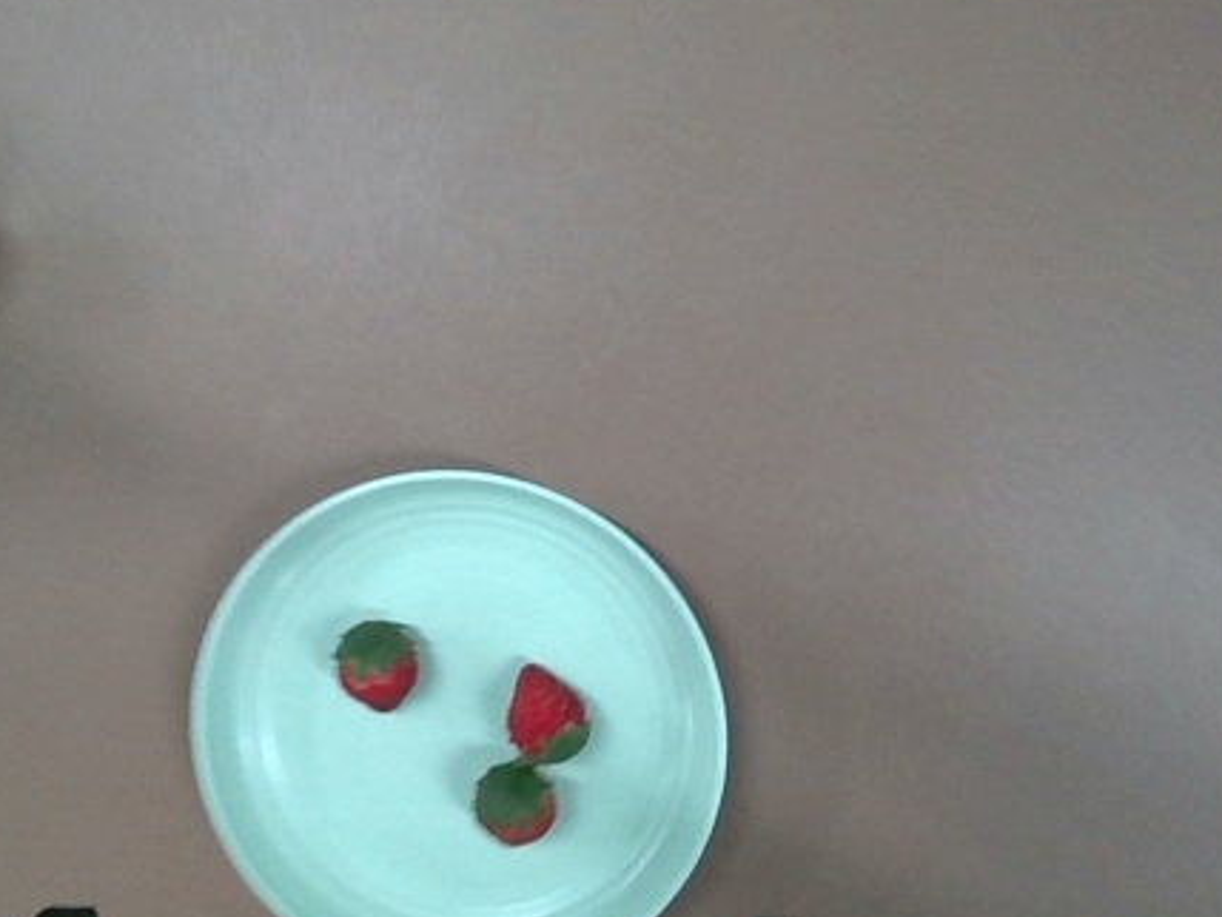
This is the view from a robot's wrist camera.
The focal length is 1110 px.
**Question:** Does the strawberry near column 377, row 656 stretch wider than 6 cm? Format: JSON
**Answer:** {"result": false}

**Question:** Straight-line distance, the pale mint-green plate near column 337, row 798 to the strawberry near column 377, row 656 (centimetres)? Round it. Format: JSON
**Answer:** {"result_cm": 7}

